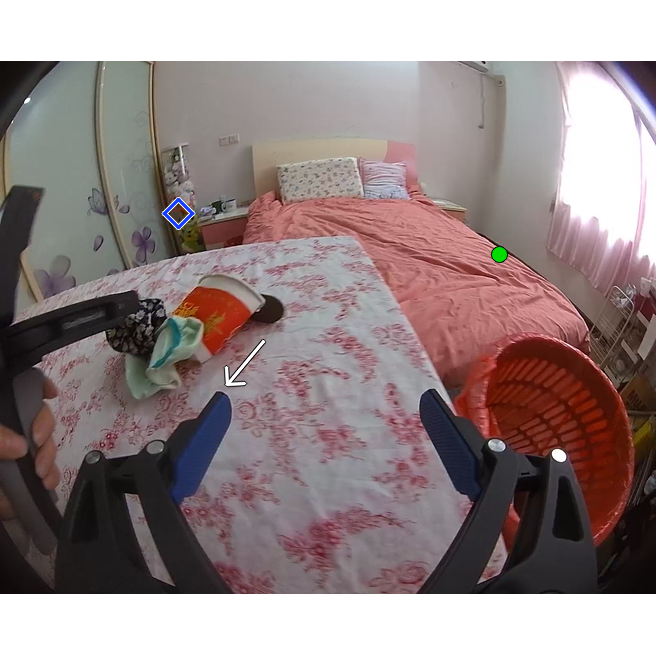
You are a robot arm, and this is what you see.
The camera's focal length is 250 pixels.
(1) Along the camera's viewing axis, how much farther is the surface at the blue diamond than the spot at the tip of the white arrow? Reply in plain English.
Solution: The depth gap between the spot at the tip of the white arrow and the farther surface at the blue diamond is 159.8cm.
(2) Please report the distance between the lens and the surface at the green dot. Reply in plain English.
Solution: The camera's distance to the surface at the green dot comes out to 110.1cm.
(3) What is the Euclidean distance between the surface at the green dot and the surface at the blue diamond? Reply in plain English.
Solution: distance from the surface at the green dot to the surface at the blue diamond is roughly 246.0cm
